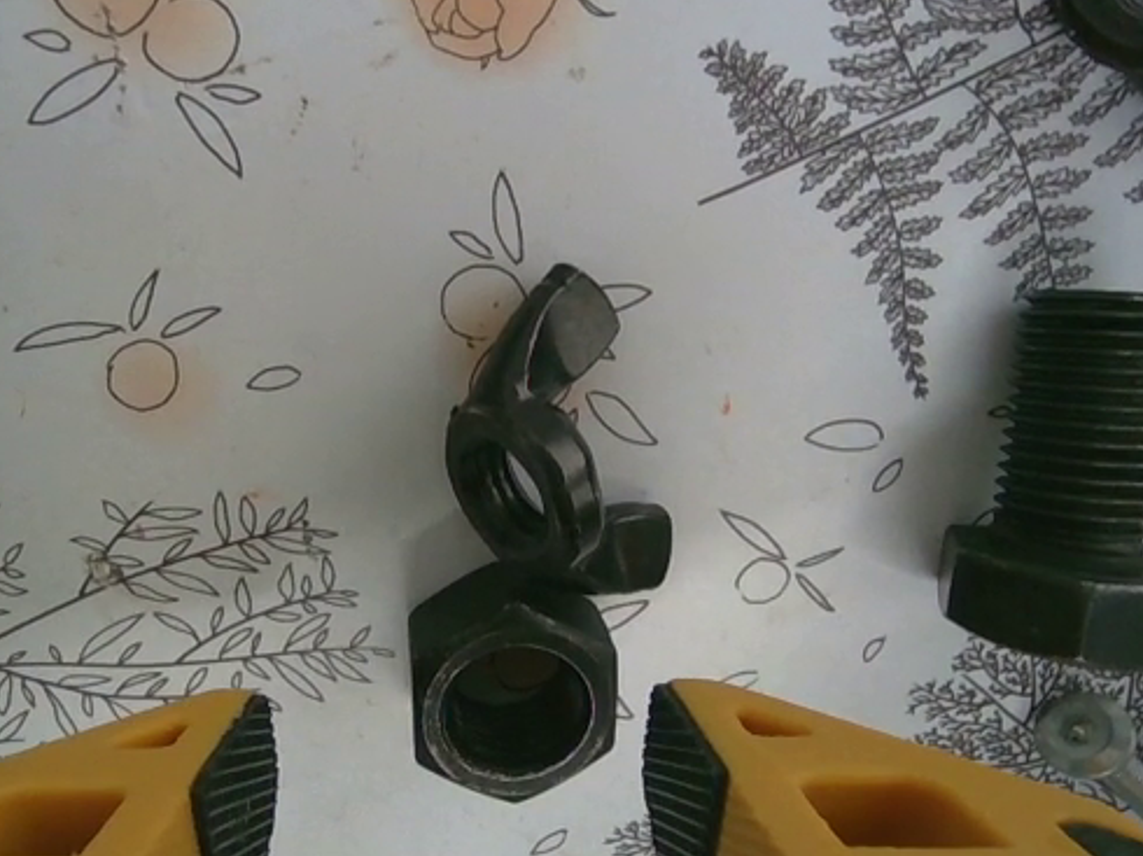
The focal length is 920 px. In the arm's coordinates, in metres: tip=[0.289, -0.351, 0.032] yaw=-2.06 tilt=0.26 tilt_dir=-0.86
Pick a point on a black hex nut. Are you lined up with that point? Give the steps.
Black hex nut: pixel (512, 682)
Spot straight below the gripper: (452, 684)
Offset right in the picture ≈ 0.009 m
Offset up in the picture ≈ -0.008 m
Picture right, in the arm's axes = (cos(yaw), sin(yaw)) = (cos(-2.06), sin(-2.06)) = (-0.470, -0.883)
Picture up, in the arm's axes = (-sin(yaw), cos(yaw)) = (0.883, -0.470)
Move = offset right · picture right + offset up · picture up = 0.009 · (-0.470, -0.883) + (-0.008) · (0.883, -0.470) = (-0.011, -0.004) m
New position = tip + move = (0.289, -0.351) + (-0.011, -0.004) = (0.278, -0.355) m
Distance to move = √((-0.011)² + (-0.004)²) = 0.012 m
Lined up (within 0.02 m)? 0.012 < 0.02, so yes
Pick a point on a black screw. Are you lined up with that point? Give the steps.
Black screw: pixel (1083, 507)
Spot straight below the gripper: (452, 684)
Offset right in the picture ≈ 0.069 m
Offset up in the picture ≈ 0.019 m
Picture right, in the arm's axes = (cos(yaw), sin(yaw)) = (cos(-2.06), sin(-2.06)) = (-0.470, -0.883)
Picture up, in the arm's axes = (-sin(yaw), cos(yaw)) = (0.883, -0.470)
Move = offset right · picture right + offset up · picture up = 0.069 · (-0.470, -0.883) + 0.019 · (0.883, -0.470) = (-0.016, -0.070) m
New position = tip + move = (0.289, -0.351) + (-0.016, -0.070) = (0.273, -0.421) m
Distance to move = √((-0.016)² + (-0.070)²) = 0.072 m
Lined up (within 0.02 m)? 0.072 ≥ 0.02, so no
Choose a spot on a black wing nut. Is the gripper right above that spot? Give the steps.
Black wing nut: pixel (542, 455)
Spot straight below the gripper: (452, 684)
Offset right in the picture ≈ 0.009 m
Offset up in the picture ≈ 0.028 m
Picture right, in the arm's axes = (cos(yaw), sin(yaw)) = (cos(-2.06), sin(-2.06)) = (-0.470, -0.883)
Picture up, in the arm's axes = (-sin(yaw), cos(yaw)) = (0.883, -0.470)
Move = offset right · picture right + offset up · picture up = 0.009 · (-0.470, -0.883) + 0.028 · (0.883, -0.470) = (0.020, -0.021) m
New position = tip + move = (0.289, -0.351) + (0.020, -0.021) = (0.309, -0.372) m
Distance to move = √(0.020² + (-0.021)²) = 0.029 m
Lined up (within 0.02 m)? 0.029 ≥ 0.02, so no
